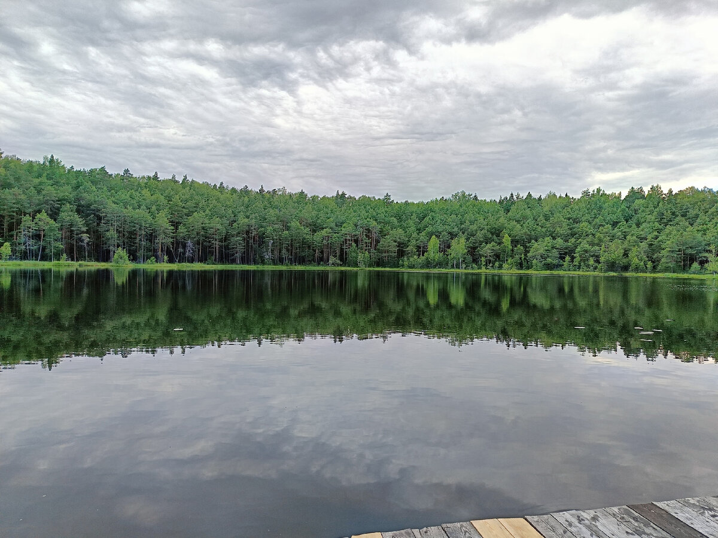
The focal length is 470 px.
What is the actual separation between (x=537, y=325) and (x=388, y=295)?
17.7 meters

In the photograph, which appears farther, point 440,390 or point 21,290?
point 21,290

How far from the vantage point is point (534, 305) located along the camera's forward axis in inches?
1270

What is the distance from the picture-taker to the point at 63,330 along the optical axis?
17469 millimetres

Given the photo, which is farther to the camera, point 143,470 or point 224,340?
point 224,340

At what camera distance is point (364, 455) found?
735 centimetres

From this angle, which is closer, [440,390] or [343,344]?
[440,390]

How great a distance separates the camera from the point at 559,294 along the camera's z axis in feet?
143

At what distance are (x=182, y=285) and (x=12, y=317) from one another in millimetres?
25154

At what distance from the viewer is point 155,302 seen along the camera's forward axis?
2808cm

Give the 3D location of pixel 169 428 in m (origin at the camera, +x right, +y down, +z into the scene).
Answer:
(-3.38, 2.84, 8.27)

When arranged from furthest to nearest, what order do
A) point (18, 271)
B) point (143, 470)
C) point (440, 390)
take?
point (18, 271), point (440, 390), point (143, 470)

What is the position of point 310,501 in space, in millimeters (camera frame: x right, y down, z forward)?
(-621, 2998, 6004)

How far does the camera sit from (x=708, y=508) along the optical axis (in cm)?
541

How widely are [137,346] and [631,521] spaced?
14.5 metres

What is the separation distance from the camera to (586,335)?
1958 centimetres

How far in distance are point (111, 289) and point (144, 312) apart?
1672 cm

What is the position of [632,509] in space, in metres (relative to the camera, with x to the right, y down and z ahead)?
(3.14, 2.77, 5.36)

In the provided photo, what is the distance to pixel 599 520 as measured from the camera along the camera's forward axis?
507 cm

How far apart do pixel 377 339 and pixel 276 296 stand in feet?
58.2

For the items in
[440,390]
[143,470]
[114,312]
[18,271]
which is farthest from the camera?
[18,271]

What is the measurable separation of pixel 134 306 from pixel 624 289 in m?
50.7

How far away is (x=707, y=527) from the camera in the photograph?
16.3 feet
